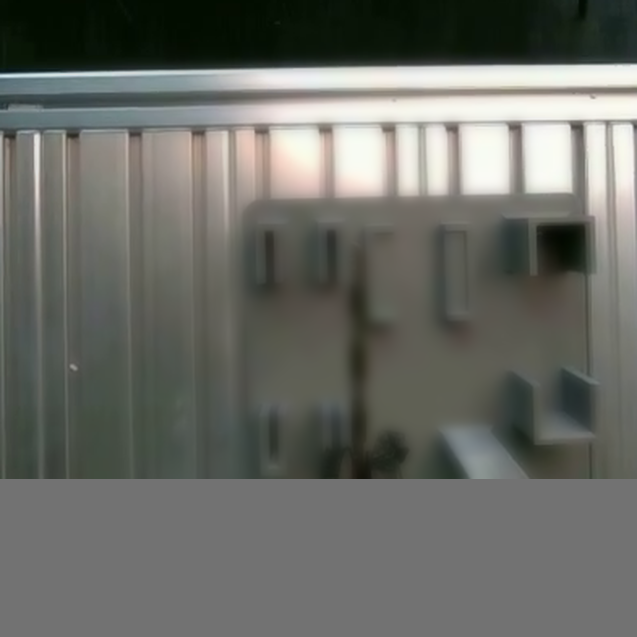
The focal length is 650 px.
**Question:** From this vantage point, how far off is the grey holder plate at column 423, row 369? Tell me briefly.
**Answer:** Depth: 0.40 meters.

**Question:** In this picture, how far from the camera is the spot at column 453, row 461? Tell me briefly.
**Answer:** 0.37 meters or so.

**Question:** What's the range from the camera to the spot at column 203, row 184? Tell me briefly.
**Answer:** Maybe 0.40 meters.

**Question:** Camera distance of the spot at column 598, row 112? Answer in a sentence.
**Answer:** I'd estimate 0.40 meters.

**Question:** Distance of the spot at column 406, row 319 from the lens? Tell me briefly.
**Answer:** About 0.40 meters.

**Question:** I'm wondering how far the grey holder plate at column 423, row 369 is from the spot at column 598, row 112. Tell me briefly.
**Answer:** Straight line: 0.19 meters.

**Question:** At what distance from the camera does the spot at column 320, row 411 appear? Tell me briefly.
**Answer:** About 0.40 meters from the camera.

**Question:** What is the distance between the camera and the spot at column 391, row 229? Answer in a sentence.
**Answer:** It's about 0.38 meters away.

